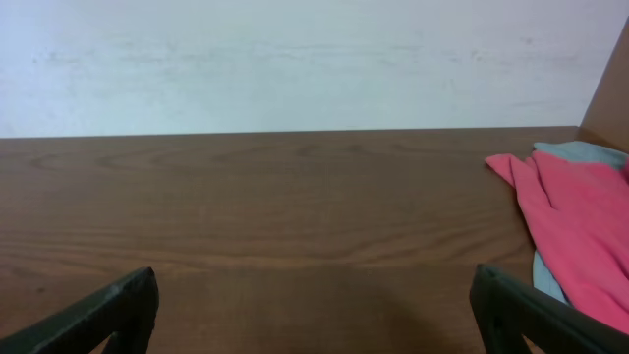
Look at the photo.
Please determine how far apart the surface at (x=171, y=89) and the surface at (x=327, y=223) are.
A. 16.7 centimeters
B. 39.2 centimeters
C. 25.6 centimeters
B

Determine whether the surface at (x=366, y=40) or the surface at (x=327, y=223) is closer to the camera.
A. the surface at (x=327, y=223)
B. the surface at (x=366, y=40)
A

What depth does the camera see the surface at (x=171, y=89) at?
A. 107.0 centimeters
B. 56.8 centimeters
C. 30.2 centimeters
D. 16.1 centimeters
B

Need to know the nearer one: the surface at (x=625, y=166) or the surface at (x=462, y=315).
A. the surface at (x=625, y=166)
B. the surface at (x=462, y=315)
B

